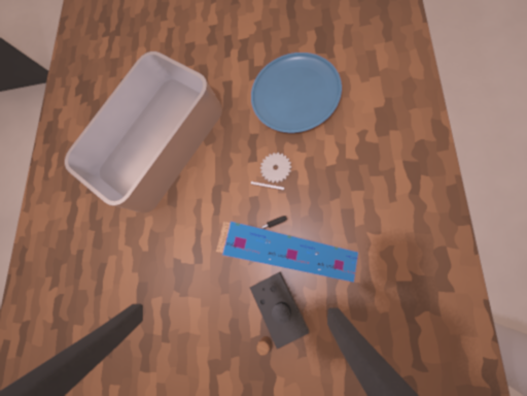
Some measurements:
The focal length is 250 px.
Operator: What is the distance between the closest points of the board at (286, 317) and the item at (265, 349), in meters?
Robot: 0.007
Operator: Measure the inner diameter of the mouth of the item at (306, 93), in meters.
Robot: 0.163
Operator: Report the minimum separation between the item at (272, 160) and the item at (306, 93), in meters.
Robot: 0.040
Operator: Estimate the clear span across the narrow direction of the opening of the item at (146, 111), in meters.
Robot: 0.159
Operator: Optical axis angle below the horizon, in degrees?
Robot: 73
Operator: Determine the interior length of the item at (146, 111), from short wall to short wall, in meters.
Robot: 0.267
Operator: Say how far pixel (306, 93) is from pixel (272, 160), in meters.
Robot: 0.150
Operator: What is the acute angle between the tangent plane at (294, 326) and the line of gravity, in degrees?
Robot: 90
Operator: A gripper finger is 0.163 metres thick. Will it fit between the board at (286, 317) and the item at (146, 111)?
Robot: yes
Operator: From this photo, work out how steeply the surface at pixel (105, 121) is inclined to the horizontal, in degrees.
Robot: 90
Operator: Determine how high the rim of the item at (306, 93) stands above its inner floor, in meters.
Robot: 0.011
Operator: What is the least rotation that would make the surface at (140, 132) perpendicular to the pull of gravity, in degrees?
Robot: 0
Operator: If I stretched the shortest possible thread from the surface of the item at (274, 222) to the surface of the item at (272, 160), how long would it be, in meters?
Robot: 0.061
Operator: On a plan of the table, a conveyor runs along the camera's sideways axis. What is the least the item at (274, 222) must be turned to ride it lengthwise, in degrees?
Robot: 21
